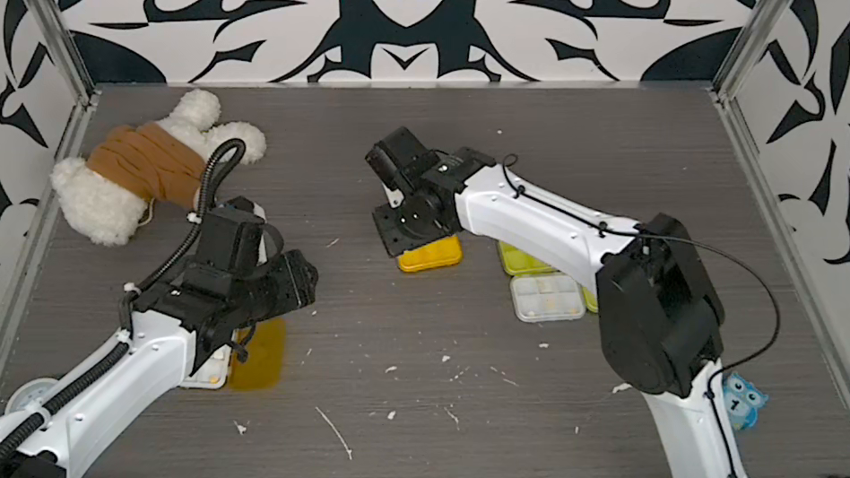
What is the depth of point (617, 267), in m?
0.548
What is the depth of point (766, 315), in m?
0.538
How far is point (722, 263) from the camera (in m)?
0.542
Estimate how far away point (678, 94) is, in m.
1.251
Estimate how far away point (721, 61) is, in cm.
125.0
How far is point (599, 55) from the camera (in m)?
1.238
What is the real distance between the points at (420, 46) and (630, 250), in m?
0.712
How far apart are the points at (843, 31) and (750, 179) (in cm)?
28.4
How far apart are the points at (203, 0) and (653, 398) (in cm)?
89.4
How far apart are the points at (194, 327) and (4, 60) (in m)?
0.677
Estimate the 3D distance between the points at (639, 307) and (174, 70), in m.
0.966
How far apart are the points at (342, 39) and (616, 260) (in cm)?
74.4
